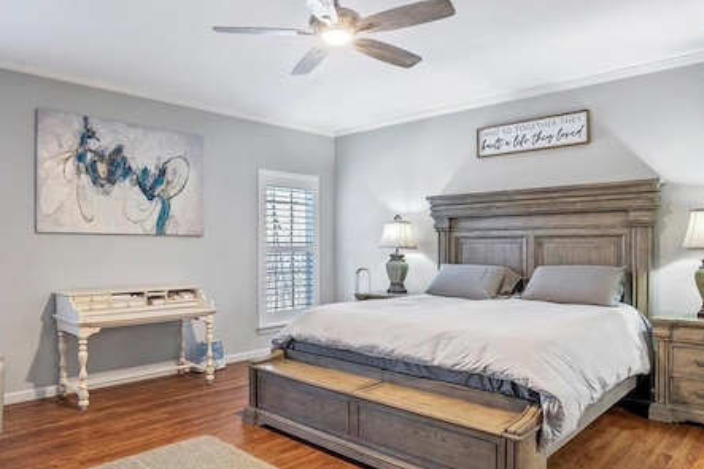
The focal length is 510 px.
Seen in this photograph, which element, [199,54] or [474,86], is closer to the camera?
[199,54]

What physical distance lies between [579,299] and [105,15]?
3806mm

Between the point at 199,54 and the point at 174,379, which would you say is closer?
the point at 199,54

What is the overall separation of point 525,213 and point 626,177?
2.83ft

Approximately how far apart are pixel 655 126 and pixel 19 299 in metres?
5.29

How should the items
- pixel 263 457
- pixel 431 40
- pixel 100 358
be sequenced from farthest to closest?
pixel 100 358
pixel 431 40
pixel 263 457

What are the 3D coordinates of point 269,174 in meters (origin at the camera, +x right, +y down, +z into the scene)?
(-0.93, -0.68, 5.80)

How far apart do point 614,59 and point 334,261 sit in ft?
12.4

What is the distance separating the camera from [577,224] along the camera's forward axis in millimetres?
4325

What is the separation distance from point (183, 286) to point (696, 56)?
458cm

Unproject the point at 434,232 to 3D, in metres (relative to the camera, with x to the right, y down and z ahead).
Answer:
(0.90, -0.01, 5.51)

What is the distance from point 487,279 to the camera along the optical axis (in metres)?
4.43

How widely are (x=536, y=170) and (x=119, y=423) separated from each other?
405 centimetres

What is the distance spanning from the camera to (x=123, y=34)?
3558mm

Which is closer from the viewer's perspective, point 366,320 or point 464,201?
point 366,320

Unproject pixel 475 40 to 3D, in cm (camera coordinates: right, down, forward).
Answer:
(88, -137, 367)

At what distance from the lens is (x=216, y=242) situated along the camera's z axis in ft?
17.5

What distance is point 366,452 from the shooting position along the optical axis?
110 inches

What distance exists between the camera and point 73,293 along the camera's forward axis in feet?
13.3

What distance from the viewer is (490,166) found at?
506 cm

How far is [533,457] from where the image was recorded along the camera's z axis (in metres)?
2.28

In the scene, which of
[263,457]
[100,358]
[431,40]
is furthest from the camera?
[100,358]

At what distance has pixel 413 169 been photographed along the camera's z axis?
5709mm
